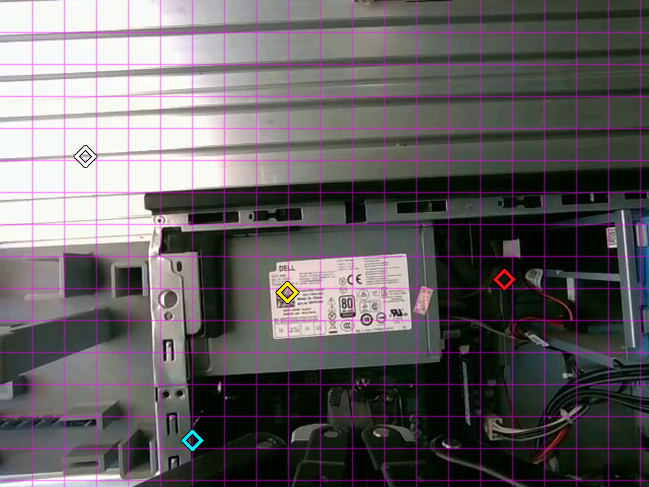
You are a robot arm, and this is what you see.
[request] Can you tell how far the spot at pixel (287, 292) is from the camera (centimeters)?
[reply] 22.3
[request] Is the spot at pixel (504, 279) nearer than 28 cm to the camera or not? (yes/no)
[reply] no
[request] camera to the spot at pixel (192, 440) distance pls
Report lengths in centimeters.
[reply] 20.8
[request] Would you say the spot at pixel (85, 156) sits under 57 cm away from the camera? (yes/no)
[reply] yes
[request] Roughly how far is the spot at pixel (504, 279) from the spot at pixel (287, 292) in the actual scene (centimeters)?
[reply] 23.2
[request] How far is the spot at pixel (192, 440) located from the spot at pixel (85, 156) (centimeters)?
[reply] 30.1
